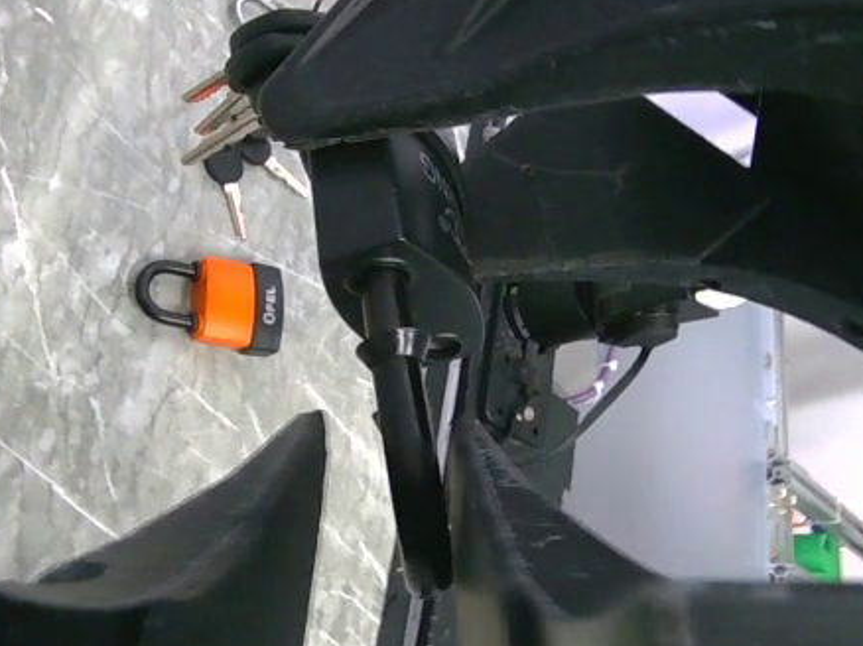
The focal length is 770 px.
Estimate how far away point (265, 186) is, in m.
0.43
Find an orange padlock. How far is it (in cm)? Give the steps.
Position in the image: (237, 298)
Opposite edges: (134, 289), (282, 313)
Size in the image = √((282 - 134)² + (313 - 289)²) = 150 px
Actual size ≈ 7.2 cm
Distance from the camera = focal length · actual size / size in the image = 770 · 7.2 / 150 = 37.0 cm
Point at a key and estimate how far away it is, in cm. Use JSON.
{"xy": [229, 176], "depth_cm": 41.2}
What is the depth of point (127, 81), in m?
0.38
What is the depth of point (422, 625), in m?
0.46
